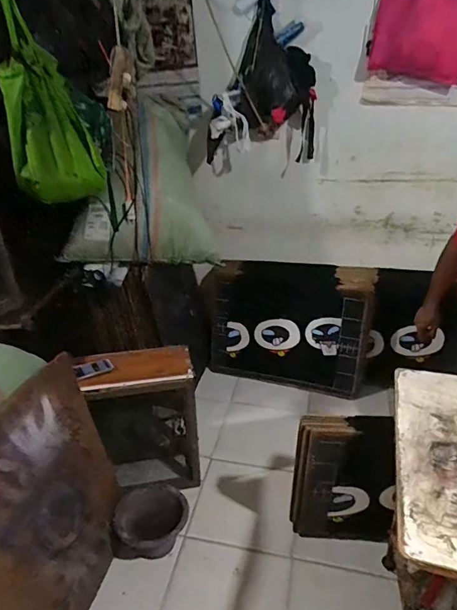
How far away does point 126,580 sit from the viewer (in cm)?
150.7

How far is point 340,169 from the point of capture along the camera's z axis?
7.539 ft

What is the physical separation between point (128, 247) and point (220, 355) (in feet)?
2.973

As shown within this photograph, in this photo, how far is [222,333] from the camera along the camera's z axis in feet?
8.408

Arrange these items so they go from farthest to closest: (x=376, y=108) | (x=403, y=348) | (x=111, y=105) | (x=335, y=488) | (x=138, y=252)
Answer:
1. (x=403, y=348)
2. (x=376, y=108)
3. (x=138, y=252)
4. (x=111, y=105)
5. (x=335, y=488)

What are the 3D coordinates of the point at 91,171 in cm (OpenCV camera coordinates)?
(-52.3, -50.4, 172.4)

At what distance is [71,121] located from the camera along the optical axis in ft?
5.308

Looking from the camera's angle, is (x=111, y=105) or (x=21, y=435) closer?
(x=21, y=435)

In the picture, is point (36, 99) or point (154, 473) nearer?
point (36, 99)

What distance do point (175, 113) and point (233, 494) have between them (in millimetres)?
1801

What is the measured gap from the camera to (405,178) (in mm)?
2276

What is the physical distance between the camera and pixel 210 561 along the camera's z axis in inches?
61.59

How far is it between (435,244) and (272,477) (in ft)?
4.599

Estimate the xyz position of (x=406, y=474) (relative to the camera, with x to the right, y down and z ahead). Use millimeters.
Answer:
(382, 365, 956)

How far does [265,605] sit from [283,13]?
7.561ft

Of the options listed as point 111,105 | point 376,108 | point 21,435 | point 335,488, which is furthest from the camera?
point 376,108

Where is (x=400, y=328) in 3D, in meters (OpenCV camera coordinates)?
(0.919, 0.131, 2.432)

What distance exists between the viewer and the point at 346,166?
229.2 cm

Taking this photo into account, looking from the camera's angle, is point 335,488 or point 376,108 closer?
point 335,488

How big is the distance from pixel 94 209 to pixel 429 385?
137.3cm

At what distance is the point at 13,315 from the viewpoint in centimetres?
189.5

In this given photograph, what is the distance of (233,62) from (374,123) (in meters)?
0.711

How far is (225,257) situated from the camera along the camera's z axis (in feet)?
8.351
